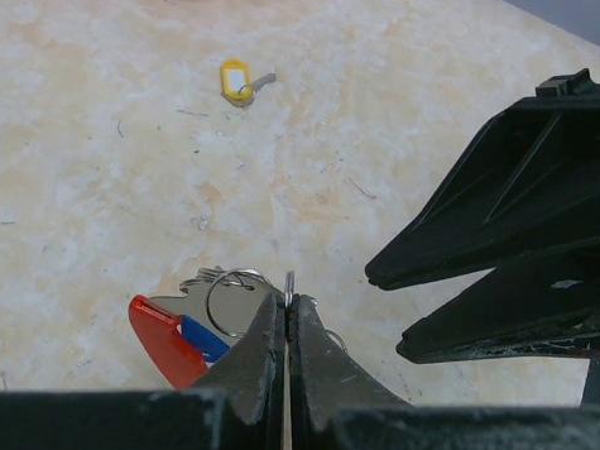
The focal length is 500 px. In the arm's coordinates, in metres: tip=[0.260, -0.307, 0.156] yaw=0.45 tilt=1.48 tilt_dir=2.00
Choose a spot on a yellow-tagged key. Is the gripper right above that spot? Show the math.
Yellow-tagged key: at (235, 80)
Spot straight below the gripper: (256, 429)
Offset right in the picture: about -0.029 m
Offset up in the picture: about 0.268 m
Picture right, in the arm's axes = (cos(yaw), sin(yaw)) = (cos(0.45), sin(0.45)) = (0.900, 0.435)
Picture up, in the arm's axes = (-sin(yaw), cos(yaw)) = (-0.435, 0.900)
Move = offset right * picture right + offset up * picture up = -0.029 * (0.900, 0.435) + 0.268 * (-0.435, 0.900) = (-0.143, 0.229) m
Goal = tip + move = (0.260, -0.307) + (-0.143, 0.229) = (0.117, -0.078) m
Length of the move = sqrt((-0.143)^2 + 0.229^2) = 0.270 m
Lined up (within 0.02 m)? 0.270 >= 0.02, so no
